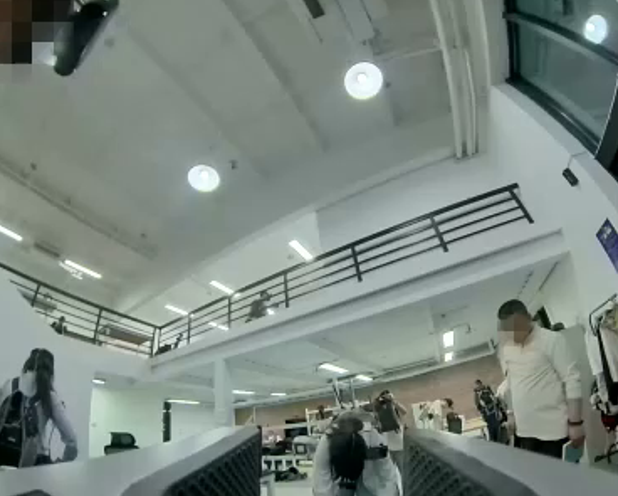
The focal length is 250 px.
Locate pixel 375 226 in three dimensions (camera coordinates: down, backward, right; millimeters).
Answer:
(-372, -4074, 1067)

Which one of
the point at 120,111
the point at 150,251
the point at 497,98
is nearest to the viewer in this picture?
the point at 497,98

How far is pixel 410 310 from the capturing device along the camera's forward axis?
3112 mm

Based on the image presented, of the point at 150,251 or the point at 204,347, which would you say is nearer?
the point at 204,347

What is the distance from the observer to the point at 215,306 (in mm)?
5108

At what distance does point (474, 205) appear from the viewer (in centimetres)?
337.3

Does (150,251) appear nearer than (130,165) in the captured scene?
No

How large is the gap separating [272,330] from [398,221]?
2.60m

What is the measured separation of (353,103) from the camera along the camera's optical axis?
14.468ft

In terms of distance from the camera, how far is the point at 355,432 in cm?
96.4

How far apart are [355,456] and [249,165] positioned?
5.23 metres

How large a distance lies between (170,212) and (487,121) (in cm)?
641.0

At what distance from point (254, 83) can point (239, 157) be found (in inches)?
56.47

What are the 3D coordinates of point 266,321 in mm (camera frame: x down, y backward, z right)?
(1120, -3752, -671)

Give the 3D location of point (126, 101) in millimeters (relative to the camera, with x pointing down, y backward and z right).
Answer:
(-2625, -3738, -3077)

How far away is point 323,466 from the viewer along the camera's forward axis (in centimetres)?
104.9

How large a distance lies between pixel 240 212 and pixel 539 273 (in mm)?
5733

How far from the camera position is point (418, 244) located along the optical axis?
136.87 inches

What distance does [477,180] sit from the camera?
3.58 m

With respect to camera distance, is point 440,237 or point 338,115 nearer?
point 440,237

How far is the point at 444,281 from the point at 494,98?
270.3cm

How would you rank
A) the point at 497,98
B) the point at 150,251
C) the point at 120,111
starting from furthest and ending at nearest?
the point at 150,251
the point at 120,111
the point at 497,98

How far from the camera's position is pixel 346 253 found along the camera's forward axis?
4080mm
